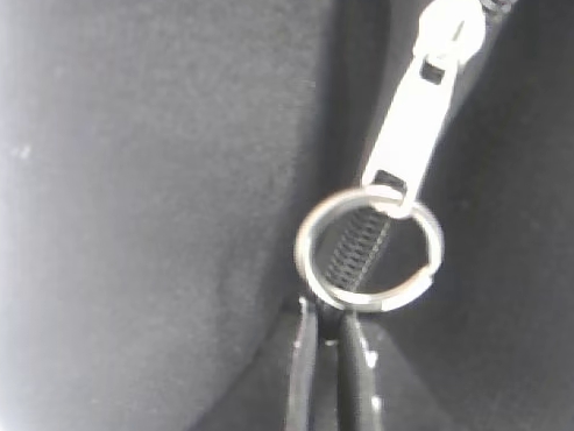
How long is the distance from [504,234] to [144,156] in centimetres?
8.6

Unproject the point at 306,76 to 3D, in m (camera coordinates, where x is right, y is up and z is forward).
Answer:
(0.005, 0.032, 0.131)

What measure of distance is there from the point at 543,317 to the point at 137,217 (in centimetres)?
9.7

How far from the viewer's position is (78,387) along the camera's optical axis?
0.509ft

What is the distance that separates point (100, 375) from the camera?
15.4 centimetres

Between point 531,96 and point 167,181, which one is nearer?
point 531,96

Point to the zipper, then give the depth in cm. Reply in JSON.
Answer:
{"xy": [409, 126], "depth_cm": 10.8}

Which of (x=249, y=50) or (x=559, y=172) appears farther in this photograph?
(x=249, y=50)

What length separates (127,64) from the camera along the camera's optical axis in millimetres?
139

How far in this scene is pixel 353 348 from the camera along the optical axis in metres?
0.101

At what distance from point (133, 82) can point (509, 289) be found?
98 millimetres

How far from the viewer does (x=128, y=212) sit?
0.148 metres

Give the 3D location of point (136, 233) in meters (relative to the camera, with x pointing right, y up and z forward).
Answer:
(-0.038, -0.004, 0.148)

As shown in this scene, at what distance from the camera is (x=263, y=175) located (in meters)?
0.137

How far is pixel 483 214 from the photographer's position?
0.119 m

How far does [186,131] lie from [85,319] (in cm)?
5.7

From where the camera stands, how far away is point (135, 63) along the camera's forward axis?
13.9 cm
